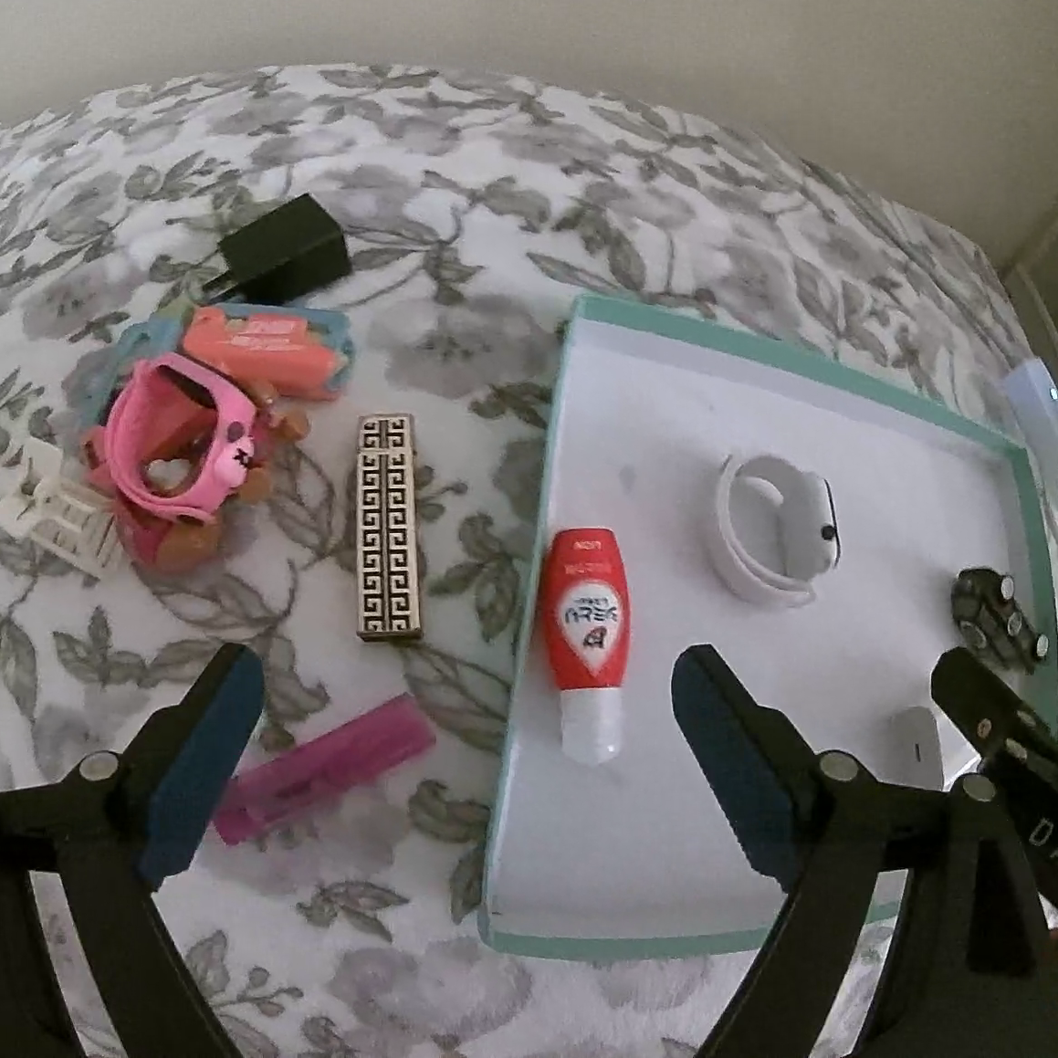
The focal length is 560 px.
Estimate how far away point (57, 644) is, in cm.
17.6
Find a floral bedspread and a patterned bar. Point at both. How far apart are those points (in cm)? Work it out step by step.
Floral bedspread: pixel (466, 143), depth ≈ 30.2 cm
Patterned bar: pixel (386, 525), depth ≈ 18.9 cm
Offset in the image plane ≈ 23.3 cm
Depth offset = 30.2 - 18.9 = 11.3 cm
Straight-line distance = √(offset in the image plane² + depth offset²) = √(23.3² + 11.3²) = 25.9 cm
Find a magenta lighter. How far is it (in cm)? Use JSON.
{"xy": [325, 769], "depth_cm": 16.1}
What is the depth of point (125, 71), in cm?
36.2
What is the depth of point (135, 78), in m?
0.369
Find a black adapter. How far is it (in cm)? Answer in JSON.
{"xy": [283, 246], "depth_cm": 22.4}
